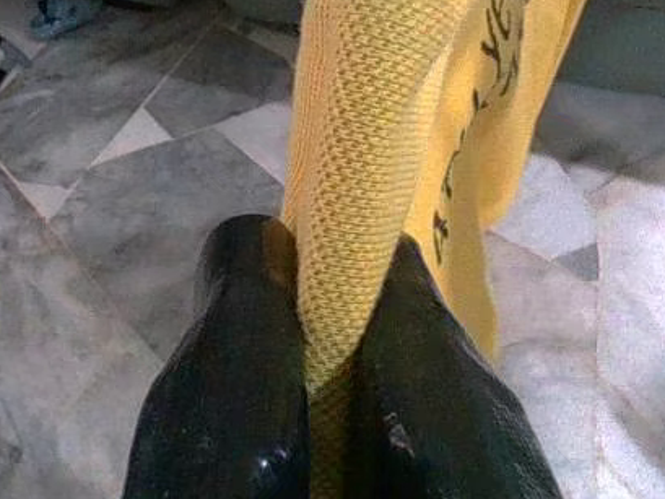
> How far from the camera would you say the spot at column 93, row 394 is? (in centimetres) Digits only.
89
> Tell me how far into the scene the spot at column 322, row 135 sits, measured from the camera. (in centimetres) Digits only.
7
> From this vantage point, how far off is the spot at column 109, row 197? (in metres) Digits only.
1.04
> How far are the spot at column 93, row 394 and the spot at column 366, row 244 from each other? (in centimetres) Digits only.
91
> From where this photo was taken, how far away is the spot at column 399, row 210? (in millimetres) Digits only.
69
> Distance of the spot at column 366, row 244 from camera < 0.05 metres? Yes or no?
No
